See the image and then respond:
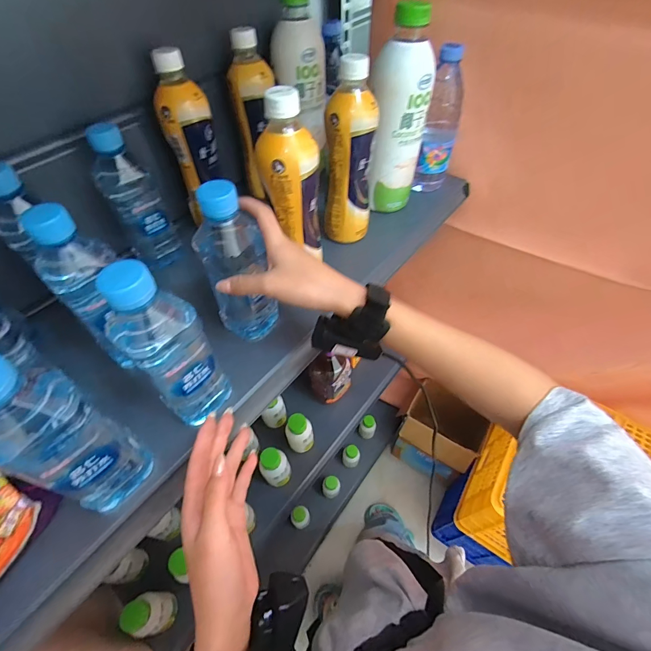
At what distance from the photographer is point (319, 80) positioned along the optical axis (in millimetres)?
516

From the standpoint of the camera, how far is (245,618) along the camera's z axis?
0.831 ft

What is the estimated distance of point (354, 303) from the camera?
29.2cm

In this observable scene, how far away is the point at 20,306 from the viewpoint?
16.59 inches

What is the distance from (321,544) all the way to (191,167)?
1.22 m

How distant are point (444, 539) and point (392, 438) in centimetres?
36.8

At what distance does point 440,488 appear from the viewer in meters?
1.26

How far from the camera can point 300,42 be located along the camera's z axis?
0.48 meters

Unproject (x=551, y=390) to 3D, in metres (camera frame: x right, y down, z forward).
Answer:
(0.194, 0.056, 0.295)

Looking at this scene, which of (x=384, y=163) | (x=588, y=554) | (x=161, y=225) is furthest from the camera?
(x=384, y=163)

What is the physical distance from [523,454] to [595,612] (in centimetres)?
10.2

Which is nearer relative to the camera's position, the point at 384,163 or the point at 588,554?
the point at 588,554

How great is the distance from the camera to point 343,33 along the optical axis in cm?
59.9

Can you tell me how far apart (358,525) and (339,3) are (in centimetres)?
145.3

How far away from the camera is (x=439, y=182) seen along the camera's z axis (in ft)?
1.95

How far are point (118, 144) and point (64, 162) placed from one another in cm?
7.9

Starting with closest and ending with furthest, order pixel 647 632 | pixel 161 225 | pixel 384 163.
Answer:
pixel 647 632, pixel 161 225, pixel 384 163

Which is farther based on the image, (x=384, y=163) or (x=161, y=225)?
(x=384, y=163)

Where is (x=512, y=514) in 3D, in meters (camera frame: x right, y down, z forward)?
(0.152, 0.153, 0.278)

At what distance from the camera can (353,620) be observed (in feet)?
1.31

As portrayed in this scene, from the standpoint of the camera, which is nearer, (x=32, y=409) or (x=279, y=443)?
(x=32, y=409)

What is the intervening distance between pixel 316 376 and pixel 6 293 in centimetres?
55.5

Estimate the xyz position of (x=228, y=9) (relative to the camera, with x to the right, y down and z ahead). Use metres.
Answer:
(-0.148, -0.480, 0.523)
